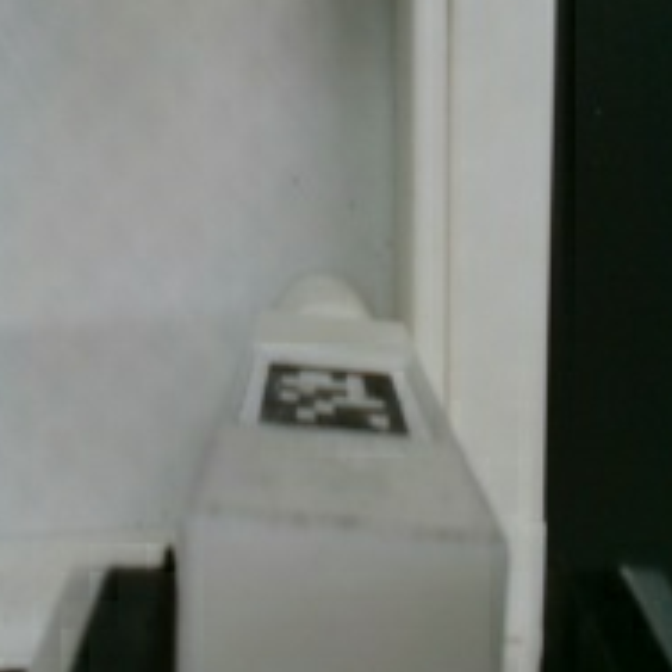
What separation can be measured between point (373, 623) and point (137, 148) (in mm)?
101

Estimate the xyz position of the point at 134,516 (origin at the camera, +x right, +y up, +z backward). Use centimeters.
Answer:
(-5.1, -2.6, -14.4)

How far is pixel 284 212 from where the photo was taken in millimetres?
138

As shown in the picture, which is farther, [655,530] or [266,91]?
[655,530]

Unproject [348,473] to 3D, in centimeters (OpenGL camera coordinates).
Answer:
(0.1, -0.8, -6.2)

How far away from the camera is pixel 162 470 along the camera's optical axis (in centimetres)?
14.3

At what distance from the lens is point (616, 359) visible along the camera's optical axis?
0.488 ft

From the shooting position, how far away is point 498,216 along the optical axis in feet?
0.378

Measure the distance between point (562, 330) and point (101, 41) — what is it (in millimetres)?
121

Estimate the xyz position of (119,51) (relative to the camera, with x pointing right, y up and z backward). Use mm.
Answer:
(-51, 38, -131)

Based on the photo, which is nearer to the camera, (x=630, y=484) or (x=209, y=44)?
(x=209, y=44)

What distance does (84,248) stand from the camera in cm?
13.6

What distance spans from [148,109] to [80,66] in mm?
16

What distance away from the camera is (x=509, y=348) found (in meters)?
0.119

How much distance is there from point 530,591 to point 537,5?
0.069 meters

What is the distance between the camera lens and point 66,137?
5.21 inches

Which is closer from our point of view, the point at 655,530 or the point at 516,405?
the point at 516,405

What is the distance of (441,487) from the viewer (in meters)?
0.061

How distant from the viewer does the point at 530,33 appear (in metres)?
0.111

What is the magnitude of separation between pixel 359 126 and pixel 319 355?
2.27 inches

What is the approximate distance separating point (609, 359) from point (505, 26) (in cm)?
6.5
